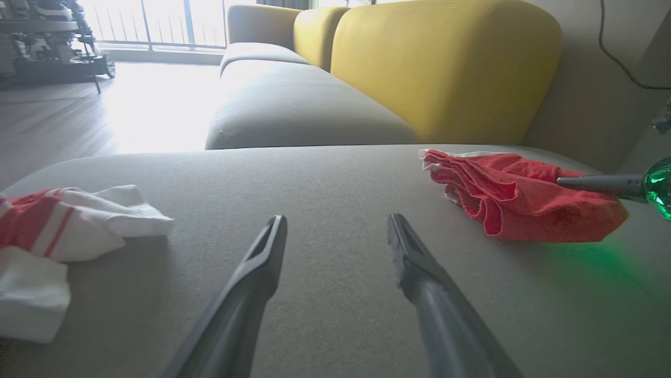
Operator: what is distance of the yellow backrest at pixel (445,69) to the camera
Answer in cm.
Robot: 64.4 cm
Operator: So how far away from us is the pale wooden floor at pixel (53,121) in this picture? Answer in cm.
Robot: 125.9 cm
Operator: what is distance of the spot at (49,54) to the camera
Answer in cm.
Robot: 178.7 cm
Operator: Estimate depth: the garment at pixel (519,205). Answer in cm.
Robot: 23.4 cm
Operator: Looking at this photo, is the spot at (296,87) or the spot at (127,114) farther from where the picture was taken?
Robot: the spot at (127,114)
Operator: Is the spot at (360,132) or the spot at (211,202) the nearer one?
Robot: the spot at (211,202)
